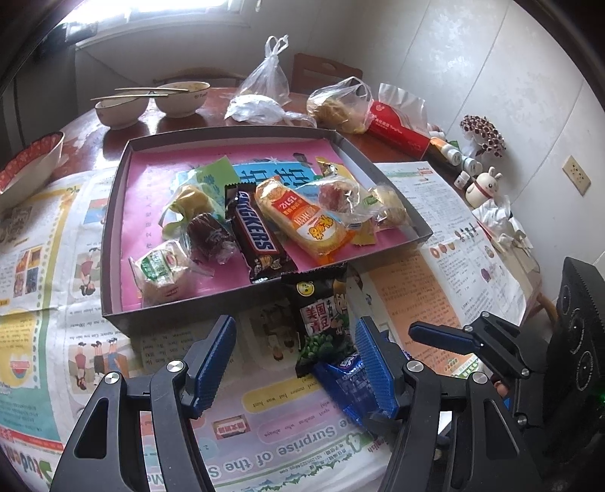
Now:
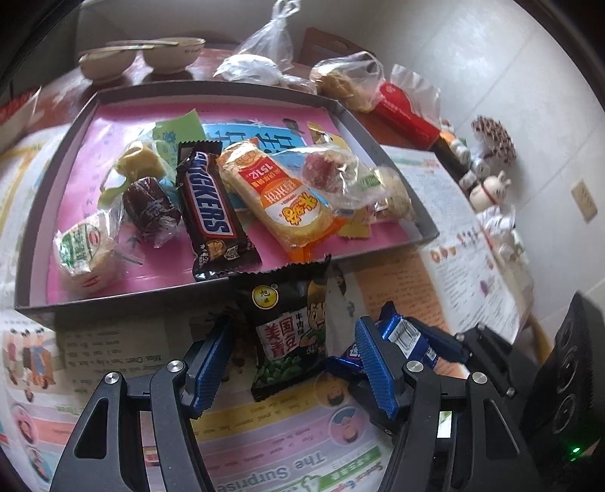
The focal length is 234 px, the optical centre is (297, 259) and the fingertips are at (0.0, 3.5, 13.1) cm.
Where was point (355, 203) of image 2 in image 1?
[361, 218]
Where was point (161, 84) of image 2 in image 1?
[185, 132]
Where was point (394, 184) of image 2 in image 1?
[390, 198]
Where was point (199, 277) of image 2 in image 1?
[256, 282]
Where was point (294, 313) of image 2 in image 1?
[325, 300]
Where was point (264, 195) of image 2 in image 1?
[293, 219]
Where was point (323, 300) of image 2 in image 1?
[345, 292]
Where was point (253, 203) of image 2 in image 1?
[286, 227]
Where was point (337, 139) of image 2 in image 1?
[340, 168]
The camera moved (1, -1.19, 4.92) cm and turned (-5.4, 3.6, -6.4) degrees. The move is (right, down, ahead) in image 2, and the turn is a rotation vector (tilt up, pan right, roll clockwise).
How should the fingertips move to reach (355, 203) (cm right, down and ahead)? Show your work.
In image 1: (361, 218)
Lens distortion: small
Without the rotation = (361, 218) rotated by (5.4, -3.6, 6.4) degrees = (352, 202)
Disparity in x = 352 − 355 = -3 px, too small to triangulate
Estimated depth ≈ 12.8 cm
Right of the camera ≈ 3.3 cm
Down from the camera ≈ -3.2 cm
From the fingertips = (right, down, depth) − fingertips = (3.3, -3.2, 12.8) − (0.0, 3.5, 13.1) = (3.3, -6.7, -0.3) cm
Is that point where the fingertips would close? no
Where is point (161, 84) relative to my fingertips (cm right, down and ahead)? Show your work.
In image 1: (185, 132)
Lens distortion: too large to triangulate
Estimated depth ≈ 16.2 cm
Right of the camera ≈ -14.4 cm
Down from the camera ≈ -18.3 cm
From the fingertips = (right, down, depth) − fingertips = (-14.4, -18.3, 16.2) − (0.0, 3.5, 13.1) = (-14.4, -21.8, 3.1) cm
Is that point where the fingertips would close? no
